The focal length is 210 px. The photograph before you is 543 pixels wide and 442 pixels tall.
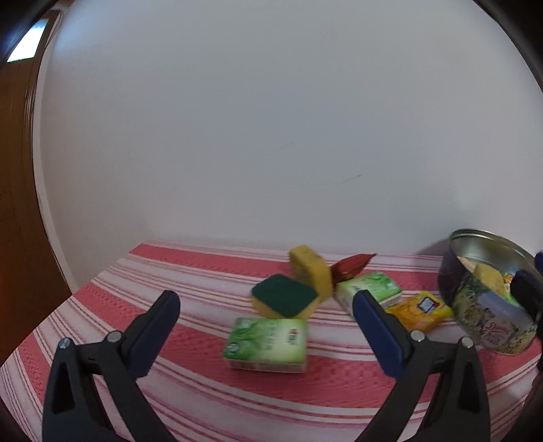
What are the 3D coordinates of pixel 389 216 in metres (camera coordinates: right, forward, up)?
(0.213, 0.314, 0.027)

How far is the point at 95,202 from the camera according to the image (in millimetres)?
518

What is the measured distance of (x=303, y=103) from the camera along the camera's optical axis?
0.282 m

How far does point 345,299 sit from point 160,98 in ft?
1.607

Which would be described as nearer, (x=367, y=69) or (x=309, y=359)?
(x=309, y=359)

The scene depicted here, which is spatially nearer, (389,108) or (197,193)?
(389,108)

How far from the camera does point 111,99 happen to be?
352 millimetres

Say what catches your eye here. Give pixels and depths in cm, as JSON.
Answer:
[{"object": "green-topped sponge", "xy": [285, 295], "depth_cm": 22.8}]

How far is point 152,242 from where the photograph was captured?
1.459ft

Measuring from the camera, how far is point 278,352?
0.152m

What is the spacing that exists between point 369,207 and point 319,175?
0.334ft

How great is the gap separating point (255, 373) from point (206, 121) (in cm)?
38.8

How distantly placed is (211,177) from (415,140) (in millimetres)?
372

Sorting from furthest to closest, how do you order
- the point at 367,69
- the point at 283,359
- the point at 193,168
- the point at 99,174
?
the point at 99,174 → the point at 193,168 → the point at 367,69 → the point at 283,359

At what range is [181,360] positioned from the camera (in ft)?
0.554

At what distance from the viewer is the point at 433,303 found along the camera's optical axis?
0.593 ft

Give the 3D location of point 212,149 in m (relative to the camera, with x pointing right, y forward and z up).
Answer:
(-0.098, 0.353, 0.152)

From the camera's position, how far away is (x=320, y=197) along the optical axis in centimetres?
33.7
